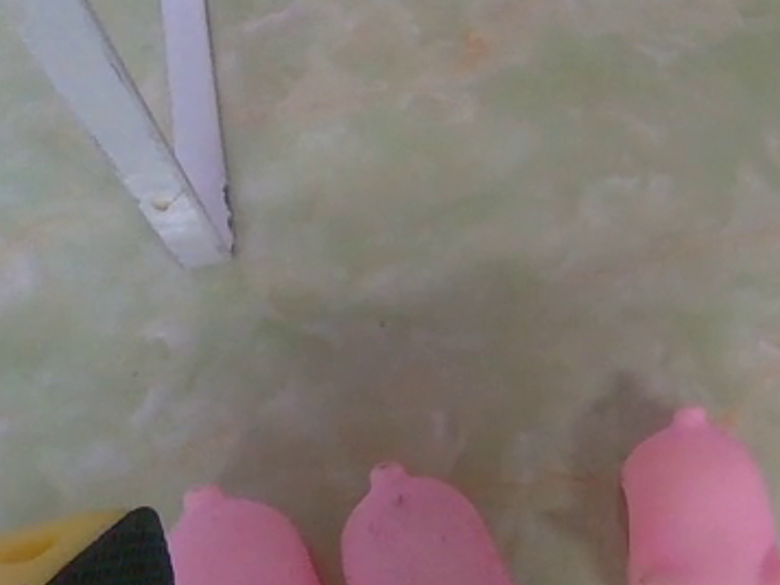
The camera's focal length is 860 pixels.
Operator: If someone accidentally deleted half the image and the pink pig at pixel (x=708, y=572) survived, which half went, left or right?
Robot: left
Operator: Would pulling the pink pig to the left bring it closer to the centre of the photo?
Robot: yes
